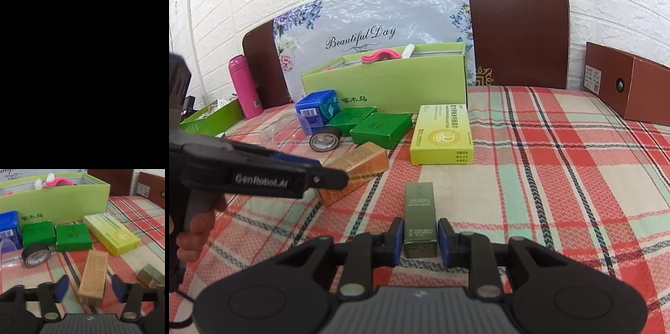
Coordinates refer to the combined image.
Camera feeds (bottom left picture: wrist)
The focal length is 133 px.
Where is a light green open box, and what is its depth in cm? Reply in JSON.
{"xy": [49, 204], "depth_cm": 25.2}
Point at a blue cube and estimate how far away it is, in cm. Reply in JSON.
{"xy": [4, 229], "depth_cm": 18.4}
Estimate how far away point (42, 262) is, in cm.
20.5
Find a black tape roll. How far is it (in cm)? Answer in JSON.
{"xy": [36, 254], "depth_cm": 19.1}
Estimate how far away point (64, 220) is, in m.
0.294
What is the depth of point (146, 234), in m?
0.307
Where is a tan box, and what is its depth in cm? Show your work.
Position in the image: (94, 276)
Edges: (82, 276), (105, 280)
Size in the image = √((105 - 82)² + (280 - 276)²) = 23 px
True size ≈ 2.7 cm
Distance from the camera = focal length · true size / size in the image = 133 · 2.7 / 23 = 15.6 cm
